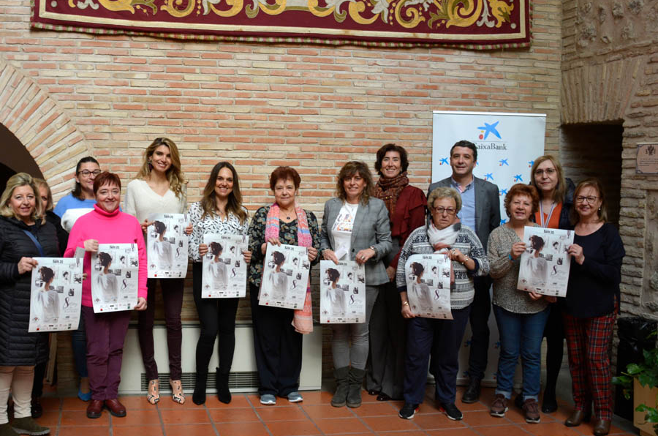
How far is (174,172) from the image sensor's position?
5.20m

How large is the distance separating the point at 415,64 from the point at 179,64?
2038 millimetres

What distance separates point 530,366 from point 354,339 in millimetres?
1262

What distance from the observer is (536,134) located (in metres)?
6.43

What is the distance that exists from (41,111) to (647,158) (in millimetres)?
4714

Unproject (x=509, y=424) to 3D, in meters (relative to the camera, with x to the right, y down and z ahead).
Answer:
(1.26, 1.45, 5.16)

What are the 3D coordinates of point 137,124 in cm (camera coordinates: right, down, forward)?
(-154, -75, 571)

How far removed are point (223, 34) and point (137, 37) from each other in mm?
692

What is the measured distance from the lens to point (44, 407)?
5191 millimetres

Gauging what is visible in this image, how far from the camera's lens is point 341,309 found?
5.18 metres

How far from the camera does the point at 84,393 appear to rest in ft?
17.6

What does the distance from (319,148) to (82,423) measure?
9.37 ft

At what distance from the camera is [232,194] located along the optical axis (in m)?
5.22

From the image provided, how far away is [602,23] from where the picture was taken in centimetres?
616

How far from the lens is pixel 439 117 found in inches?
246

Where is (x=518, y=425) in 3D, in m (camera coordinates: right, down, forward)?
(1.32, 1.45, 5.15)

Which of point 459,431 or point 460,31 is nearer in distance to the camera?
point 459,431

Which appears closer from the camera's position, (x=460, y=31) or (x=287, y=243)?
(x=287, y=243)

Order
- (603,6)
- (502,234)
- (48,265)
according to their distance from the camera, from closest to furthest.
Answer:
(48,265)
(502,234)
(603,6)

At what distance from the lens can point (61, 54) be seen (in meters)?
5.57

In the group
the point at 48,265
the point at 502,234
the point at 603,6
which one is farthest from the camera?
the point at 603,6

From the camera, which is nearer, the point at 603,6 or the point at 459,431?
the point at 459,431

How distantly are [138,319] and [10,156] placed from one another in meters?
3.21
